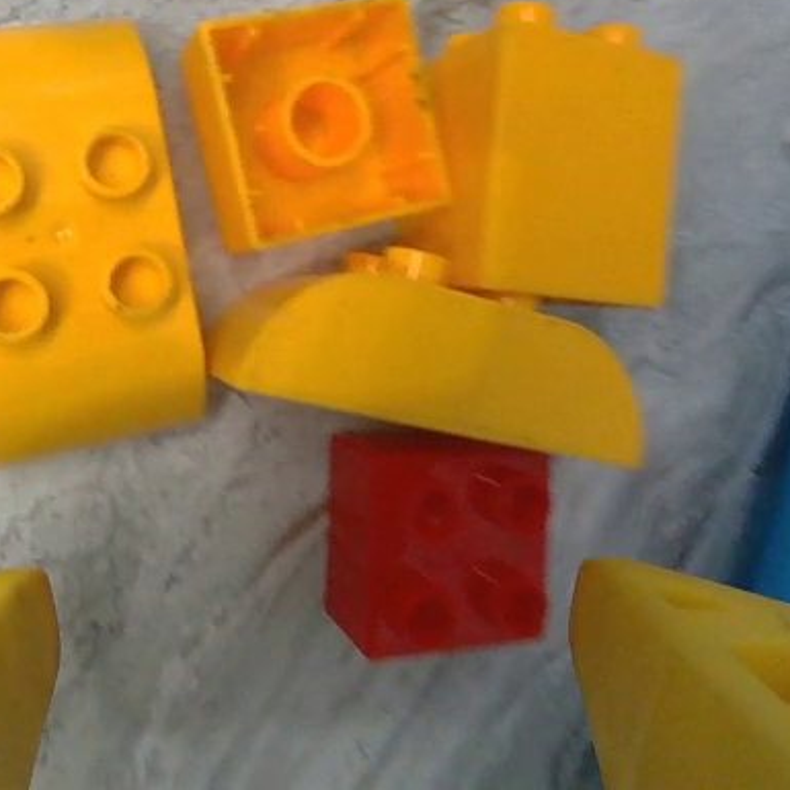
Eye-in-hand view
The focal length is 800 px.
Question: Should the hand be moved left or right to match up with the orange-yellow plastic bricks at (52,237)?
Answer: left

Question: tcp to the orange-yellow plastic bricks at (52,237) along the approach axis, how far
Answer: 1.1 inches

